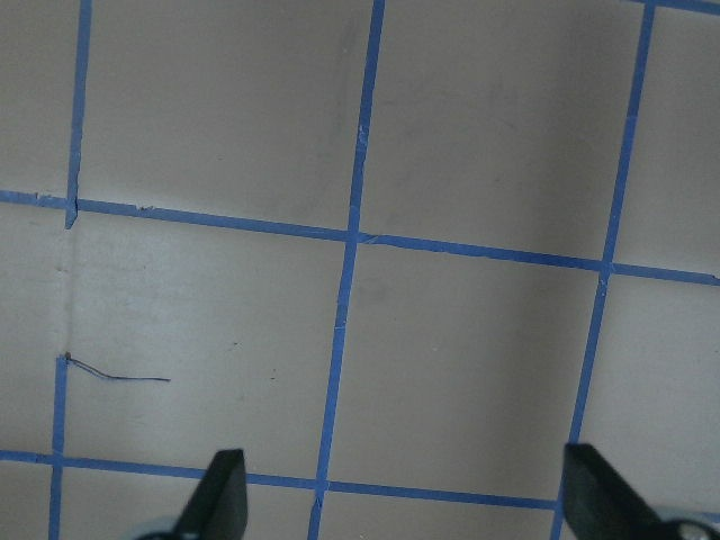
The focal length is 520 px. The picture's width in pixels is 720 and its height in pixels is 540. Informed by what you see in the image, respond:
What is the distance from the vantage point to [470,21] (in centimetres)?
45.5

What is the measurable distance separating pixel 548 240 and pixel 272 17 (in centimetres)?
31.4

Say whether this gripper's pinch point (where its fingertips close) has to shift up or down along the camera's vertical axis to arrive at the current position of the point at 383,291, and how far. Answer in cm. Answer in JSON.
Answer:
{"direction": "up", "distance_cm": 3.7}

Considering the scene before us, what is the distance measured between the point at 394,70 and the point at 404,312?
0.22 m

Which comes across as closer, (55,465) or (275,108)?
(275,108)

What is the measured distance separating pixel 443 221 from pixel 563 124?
137 mm

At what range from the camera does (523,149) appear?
47.2 cm

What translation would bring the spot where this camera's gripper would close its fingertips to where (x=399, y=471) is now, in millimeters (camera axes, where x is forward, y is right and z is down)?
(347, 25, 138)

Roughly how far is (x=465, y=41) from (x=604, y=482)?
420 mm

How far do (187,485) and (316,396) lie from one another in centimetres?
15.1

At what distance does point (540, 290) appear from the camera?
0.49 meters

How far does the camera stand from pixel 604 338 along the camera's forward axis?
1.641 ft

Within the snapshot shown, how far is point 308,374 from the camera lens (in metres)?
0.49

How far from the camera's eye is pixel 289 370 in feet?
1.60

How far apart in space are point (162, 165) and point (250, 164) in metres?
0.08

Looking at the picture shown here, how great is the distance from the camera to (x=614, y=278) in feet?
1.62

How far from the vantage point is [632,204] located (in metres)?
0.48

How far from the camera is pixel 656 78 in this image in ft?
1.54

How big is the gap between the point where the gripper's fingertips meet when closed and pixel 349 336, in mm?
328

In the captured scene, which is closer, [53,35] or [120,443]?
[53,35]

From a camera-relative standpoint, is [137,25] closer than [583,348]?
Yes

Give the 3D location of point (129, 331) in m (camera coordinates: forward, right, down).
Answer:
(0.476, -0.211, 0.056)

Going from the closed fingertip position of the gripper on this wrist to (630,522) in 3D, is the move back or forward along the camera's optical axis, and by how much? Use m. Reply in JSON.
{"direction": "back", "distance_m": 0.050}

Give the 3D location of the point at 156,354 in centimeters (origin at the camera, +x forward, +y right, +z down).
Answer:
(48.0, -18.8, 7.8)

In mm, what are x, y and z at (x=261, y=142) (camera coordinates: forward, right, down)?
(460, -89, -112)
